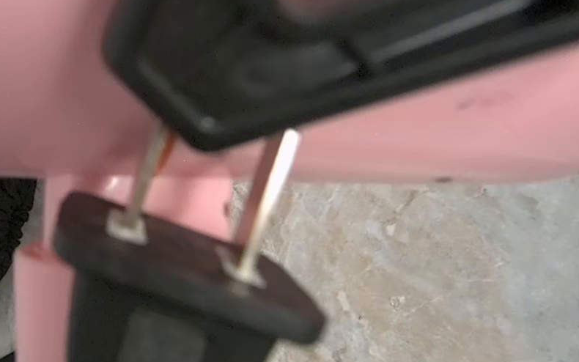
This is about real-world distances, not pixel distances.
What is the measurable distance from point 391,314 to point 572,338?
89 millimetres

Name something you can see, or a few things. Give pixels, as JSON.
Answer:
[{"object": "black two-pin plug", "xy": [182, 293]}]

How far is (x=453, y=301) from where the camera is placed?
348 millimetres

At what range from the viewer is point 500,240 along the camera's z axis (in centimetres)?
36.5

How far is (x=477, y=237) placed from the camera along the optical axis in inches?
14.36

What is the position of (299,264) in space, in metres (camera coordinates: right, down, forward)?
(0.002, 0.051, 0.347)

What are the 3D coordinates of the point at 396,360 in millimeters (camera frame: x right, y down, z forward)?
(55, 97, 333)

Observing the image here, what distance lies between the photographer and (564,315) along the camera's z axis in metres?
0.352

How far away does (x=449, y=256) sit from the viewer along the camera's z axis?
0.358m

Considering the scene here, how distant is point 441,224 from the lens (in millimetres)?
366

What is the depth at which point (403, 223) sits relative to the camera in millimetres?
364

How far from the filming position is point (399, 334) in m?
0.338
